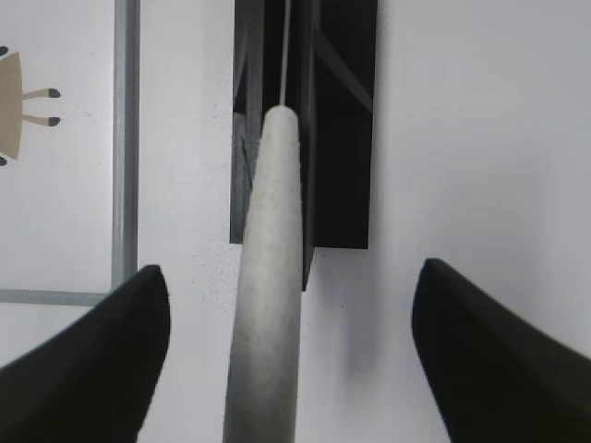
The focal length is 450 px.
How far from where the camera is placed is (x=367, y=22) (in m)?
0.247

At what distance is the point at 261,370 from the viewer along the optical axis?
11.7 centimetres

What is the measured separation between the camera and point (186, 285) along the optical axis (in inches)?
10.44

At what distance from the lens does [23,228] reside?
0.263 meters

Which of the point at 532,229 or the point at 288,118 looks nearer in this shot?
the point at 288,118

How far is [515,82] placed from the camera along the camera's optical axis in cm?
24.7

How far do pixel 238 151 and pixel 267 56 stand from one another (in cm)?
13.1

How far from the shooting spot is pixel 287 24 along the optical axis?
0.424 ft

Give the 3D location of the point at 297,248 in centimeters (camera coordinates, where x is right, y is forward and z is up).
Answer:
(0.0, 12.5, -1.2)

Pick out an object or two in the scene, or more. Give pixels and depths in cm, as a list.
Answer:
- board (126, 185): 25.9 cm
- knife handle (270, 276): 11.9 cm

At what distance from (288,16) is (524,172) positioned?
179 millimetres

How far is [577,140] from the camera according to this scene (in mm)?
247

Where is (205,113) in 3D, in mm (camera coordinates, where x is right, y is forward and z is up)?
(-53, 260, 52)

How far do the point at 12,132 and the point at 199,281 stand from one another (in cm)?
13.6

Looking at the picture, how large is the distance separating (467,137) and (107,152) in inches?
7.92

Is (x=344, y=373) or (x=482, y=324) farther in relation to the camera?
(x=344, y=373)

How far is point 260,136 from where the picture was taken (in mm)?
130

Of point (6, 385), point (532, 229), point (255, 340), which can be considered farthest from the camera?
point (532, 229)
